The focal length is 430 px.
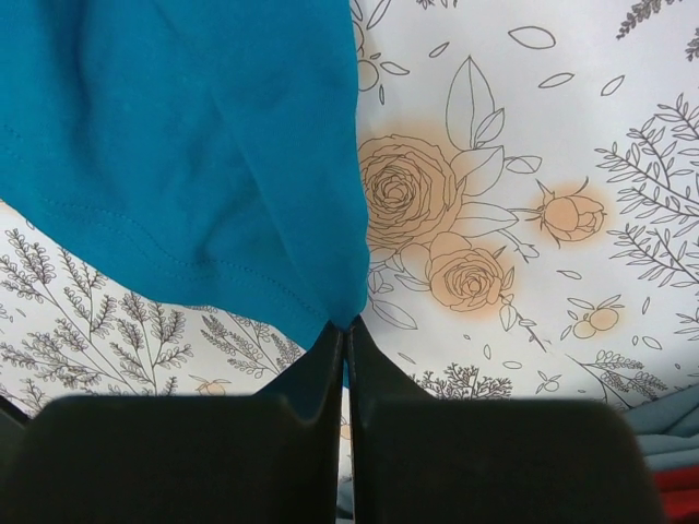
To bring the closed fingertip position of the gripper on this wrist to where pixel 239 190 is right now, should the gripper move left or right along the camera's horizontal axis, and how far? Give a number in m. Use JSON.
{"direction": "left", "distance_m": 0.035}

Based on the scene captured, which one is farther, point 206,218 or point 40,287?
point 40,287

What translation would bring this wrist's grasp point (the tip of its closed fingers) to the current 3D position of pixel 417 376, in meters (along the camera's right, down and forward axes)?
(0.030, 0.027, 0.031)

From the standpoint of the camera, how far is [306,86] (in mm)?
121

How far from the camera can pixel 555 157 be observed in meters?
0.128

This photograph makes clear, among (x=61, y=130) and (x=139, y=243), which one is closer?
(x=61, y=130)

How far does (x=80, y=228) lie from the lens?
0.156 meters

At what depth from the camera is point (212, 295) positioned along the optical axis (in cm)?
16.6

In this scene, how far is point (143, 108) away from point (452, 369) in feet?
0.482

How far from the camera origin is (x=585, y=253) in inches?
5.61

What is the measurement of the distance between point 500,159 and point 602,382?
104 millimetres

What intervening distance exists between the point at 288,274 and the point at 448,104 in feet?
0.255

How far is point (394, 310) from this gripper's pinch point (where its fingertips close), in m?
0.024

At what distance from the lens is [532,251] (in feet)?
0.474

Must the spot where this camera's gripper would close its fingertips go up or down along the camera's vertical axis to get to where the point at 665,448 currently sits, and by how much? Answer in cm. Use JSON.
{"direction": "down", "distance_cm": 4.6}

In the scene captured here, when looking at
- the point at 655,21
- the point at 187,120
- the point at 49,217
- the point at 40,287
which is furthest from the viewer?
the point at 40,287

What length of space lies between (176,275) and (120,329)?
0.050 m

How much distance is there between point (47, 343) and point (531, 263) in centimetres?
21.4

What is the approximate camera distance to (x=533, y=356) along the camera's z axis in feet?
0.549

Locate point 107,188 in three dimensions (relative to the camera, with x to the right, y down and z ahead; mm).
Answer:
(-85, -27, 149)

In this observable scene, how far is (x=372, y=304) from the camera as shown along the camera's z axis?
0.164 m

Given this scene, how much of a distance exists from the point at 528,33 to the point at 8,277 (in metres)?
0.215

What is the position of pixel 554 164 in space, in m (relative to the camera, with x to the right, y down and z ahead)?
(0.062, -0.031, 0.129)

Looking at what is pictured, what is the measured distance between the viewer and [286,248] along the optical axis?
0.465 ft

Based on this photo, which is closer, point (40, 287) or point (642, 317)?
point (642, 317)

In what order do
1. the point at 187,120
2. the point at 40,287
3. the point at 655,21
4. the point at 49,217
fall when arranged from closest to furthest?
the point at 655,21 → the point at 187,120 → the point at 49,217 → the point at 40,287

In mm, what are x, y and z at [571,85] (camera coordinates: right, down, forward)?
(61, -50, 118)
